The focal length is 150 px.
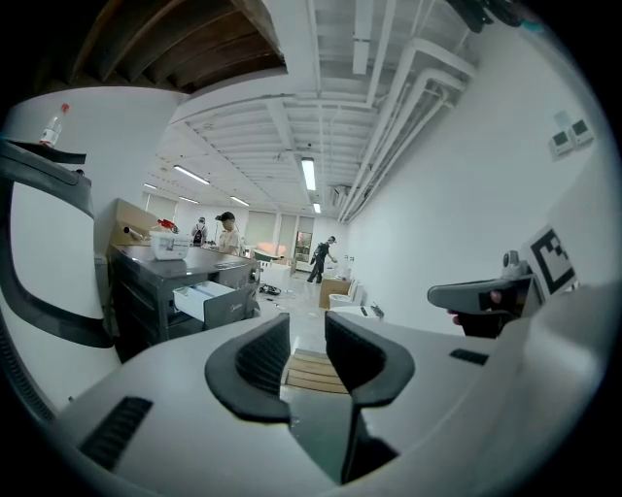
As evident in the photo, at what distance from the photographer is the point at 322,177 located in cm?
294.2

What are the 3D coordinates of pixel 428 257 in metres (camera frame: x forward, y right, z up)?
(1.063, 1.026, -0.116)

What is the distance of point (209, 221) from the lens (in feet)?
13.85

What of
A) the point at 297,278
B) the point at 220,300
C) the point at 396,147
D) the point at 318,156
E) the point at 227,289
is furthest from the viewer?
the point at 297,278

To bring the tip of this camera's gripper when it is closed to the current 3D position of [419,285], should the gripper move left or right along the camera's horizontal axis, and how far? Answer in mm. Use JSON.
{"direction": "right", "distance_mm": 977}

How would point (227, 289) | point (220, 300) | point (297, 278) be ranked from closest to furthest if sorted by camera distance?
point (220, 300), point (227, 289), point (297, 278)

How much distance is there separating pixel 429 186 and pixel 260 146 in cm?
254.3

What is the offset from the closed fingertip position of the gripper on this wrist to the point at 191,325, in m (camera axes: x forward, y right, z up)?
(0.204, -0.338, -0.176)

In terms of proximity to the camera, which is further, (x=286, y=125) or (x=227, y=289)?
(x=286, y=125)

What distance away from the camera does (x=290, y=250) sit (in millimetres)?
4541

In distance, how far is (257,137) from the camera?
77.58 inches

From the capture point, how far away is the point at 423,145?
1.17 m

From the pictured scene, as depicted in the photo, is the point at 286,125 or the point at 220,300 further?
the point at 286,125

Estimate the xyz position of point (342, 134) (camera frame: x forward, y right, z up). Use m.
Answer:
(1.735, 0.461, 1.538)

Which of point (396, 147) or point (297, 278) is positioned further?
point (297, 278)

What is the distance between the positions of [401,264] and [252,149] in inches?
117.61

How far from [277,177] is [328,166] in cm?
142.3

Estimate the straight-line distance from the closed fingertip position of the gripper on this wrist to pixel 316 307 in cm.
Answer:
299.9

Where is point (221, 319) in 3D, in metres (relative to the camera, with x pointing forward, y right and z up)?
(0.289, -0.206, -0.176)

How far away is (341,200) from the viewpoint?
3.71m

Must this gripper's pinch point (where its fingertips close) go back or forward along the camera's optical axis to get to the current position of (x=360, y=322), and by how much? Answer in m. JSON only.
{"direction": "back", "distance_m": 0.021}

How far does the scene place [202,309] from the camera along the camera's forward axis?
0.29 metres

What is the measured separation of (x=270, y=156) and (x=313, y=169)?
0.96 m

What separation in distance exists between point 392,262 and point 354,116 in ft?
6.15

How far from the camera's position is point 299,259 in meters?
4.51

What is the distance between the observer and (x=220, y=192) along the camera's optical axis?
13.734 ft

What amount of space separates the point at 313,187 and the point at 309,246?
1.91 m
